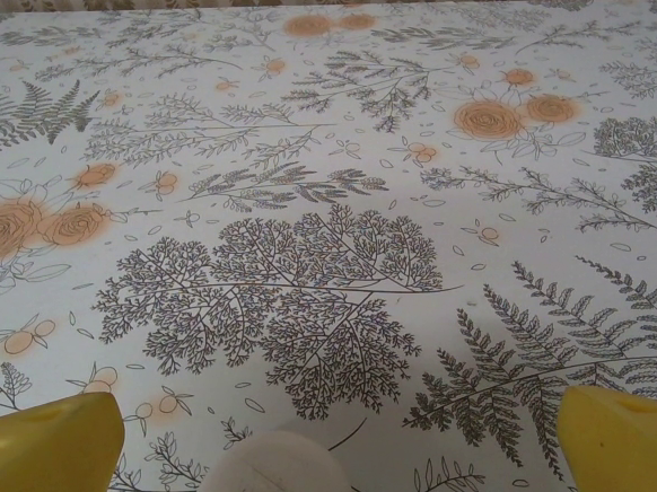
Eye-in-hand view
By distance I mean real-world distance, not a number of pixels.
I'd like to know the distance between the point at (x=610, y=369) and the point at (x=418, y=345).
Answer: approximately 7.3 cm
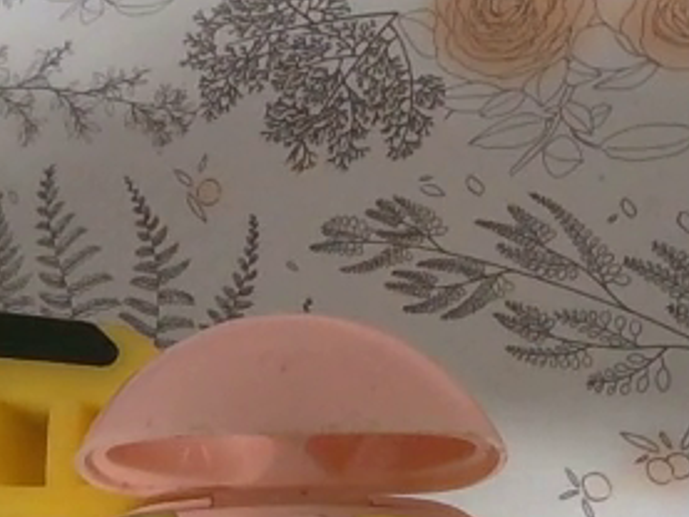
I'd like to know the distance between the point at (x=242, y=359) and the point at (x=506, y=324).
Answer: approximately 12.4 cm
